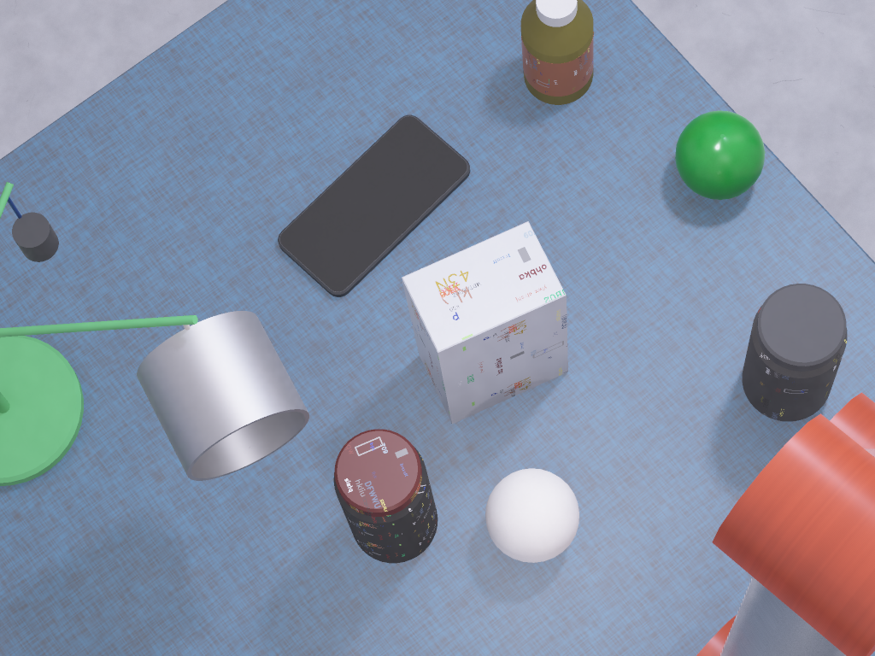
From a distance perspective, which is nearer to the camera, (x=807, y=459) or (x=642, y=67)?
(x=807, y=459)

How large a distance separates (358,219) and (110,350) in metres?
0.213

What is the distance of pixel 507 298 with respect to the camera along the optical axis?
4.658 feet

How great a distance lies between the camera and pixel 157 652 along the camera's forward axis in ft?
4.979

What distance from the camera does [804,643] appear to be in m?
1.055

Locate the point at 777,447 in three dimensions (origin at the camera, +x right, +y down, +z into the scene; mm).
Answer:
(247, 87, 1539)

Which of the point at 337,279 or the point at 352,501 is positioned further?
the point at 337,279

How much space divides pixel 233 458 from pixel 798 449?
53.1cm

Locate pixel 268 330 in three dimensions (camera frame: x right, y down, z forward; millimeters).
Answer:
(-127, 2, 1596)

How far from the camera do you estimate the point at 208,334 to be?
4.418 ft

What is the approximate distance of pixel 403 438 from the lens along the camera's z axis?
55.71 inches

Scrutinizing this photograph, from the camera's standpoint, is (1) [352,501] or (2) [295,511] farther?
(2) [295,511]

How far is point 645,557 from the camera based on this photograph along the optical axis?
4.979ft

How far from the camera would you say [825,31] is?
97.12 inches

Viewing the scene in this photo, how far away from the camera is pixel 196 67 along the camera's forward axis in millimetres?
1677

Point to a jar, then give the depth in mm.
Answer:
(385,495), 1402 mm

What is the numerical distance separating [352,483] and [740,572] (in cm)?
30.0

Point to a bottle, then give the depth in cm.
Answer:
[557, 49], 156.4 cm

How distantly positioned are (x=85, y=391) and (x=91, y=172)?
0.180 metres
